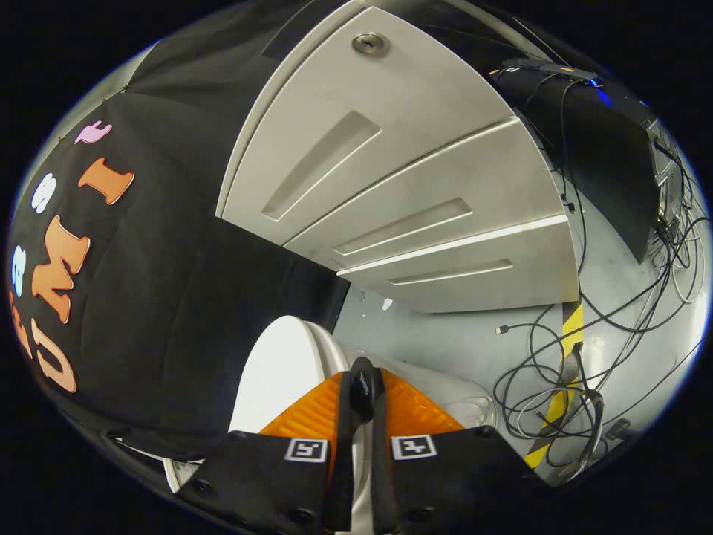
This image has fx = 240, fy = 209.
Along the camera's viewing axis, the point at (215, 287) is 80cm out.
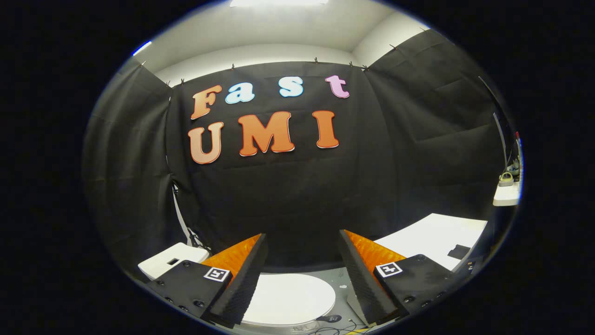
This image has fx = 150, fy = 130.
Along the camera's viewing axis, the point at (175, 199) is 102cm out.
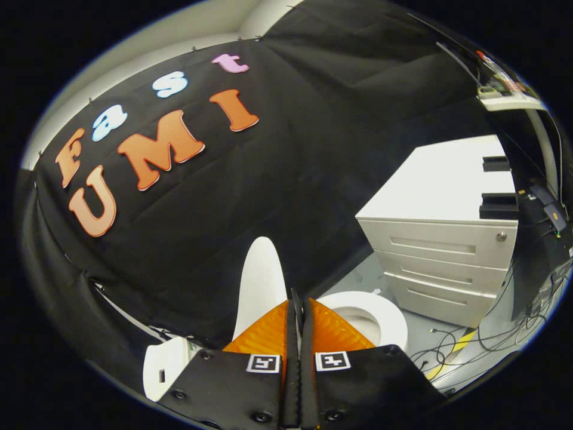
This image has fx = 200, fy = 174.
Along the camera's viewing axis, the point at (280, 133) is 105cm out.
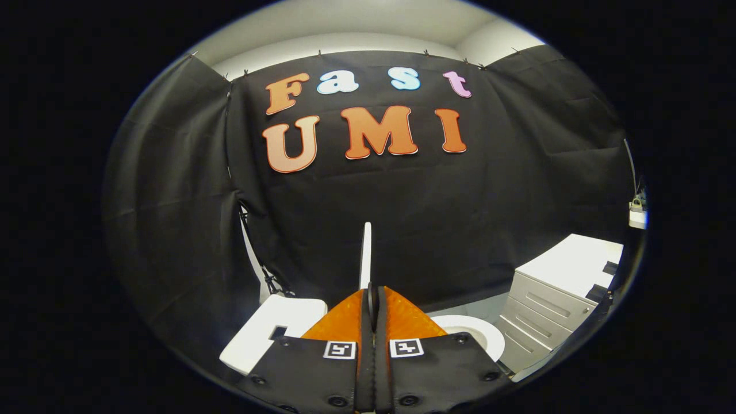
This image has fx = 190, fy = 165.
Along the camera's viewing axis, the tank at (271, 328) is 32cm out.
